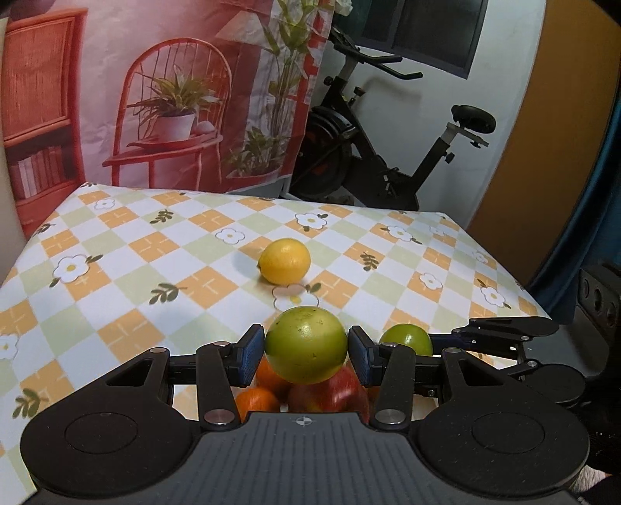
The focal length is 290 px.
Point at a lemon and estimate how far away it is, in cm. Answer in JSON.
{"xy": [285, 260], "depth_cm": 33.0}
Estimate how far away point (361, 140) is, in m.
1.295
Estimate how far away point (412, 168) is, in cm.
143.7
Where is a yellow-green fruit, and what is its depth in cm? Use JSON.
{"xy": [307, 339], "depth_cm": 13.8}
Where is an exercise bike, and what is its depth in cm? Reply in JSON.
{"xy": [326, 165], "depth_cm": 143.0}
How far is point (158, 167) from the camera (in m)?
0.796
